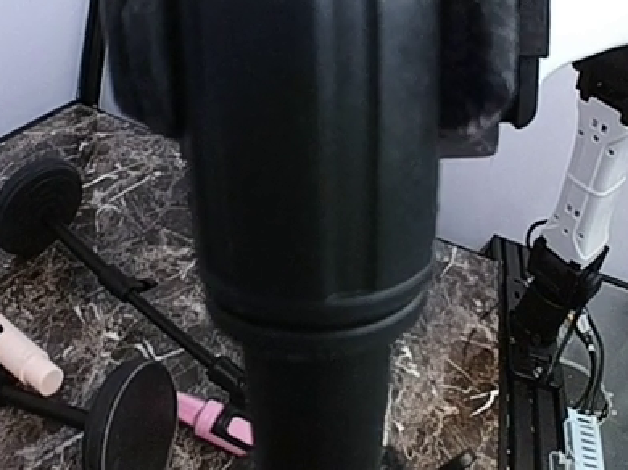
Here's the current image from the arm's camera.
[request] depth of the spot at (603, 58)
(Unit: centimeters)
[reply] 39.0 cm
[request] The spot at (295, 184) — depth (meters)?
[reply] 0.045 m
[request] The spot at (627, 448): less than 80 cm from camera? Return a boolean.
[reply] true
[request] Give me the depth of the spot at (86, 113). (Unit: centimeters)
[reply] 80.9 cm
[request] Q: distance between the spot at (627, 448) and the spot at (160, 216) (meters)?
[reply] 0.610 m
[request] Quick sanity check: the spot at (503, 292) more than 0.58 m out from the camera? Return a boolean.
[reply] true
